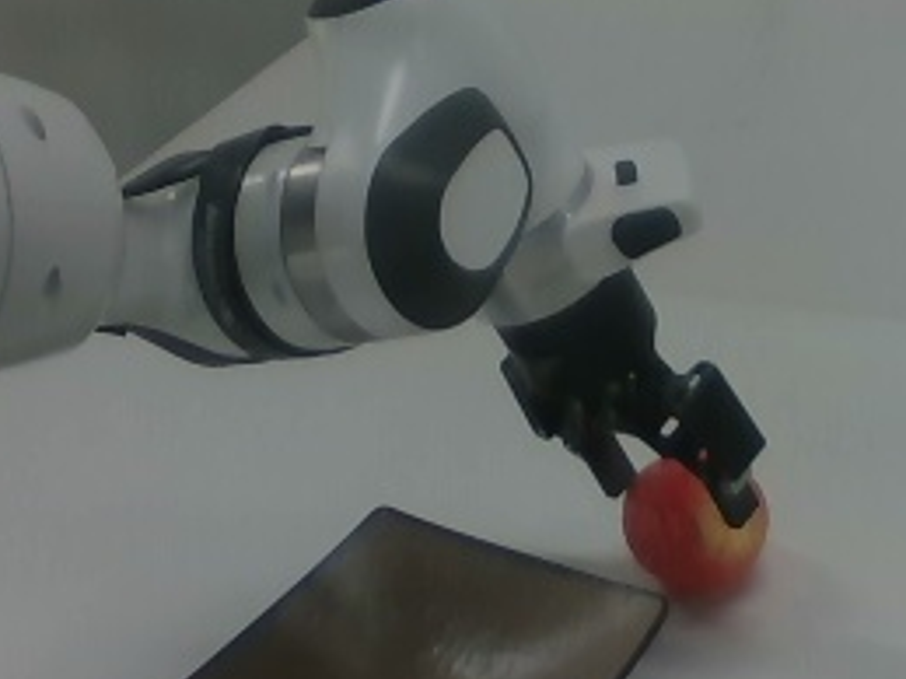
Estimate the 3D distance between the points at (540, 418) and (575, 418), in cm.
4.3
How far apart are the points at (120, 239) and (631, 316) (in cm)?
35.6
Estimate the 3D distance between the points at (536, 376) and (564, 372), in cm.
1.8
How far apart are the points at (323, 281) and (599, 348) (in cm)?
18.3
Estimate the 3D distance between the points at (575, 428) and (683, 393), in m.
0.100
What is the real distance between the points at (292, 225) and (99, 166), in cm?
17.6
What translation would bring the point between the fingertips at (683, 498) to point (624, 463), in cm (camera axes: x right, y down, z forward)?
-3.1, -1.8, 2.8
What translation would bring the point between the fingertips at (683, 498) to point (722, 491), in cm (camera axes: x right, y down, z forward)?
1.7, -0.6, -5.3
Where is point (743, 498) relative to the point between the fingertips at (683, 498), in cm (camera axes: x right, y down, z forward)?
2.8, -0.3, -5.2
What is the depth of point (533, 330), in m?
1.034
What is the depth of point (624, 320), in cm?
104.2
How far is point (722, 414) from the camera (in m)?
1.052
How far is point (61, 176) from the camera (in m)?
0.712
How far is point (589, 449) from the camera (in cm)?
115.4
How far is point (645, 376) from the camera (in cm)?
105.8
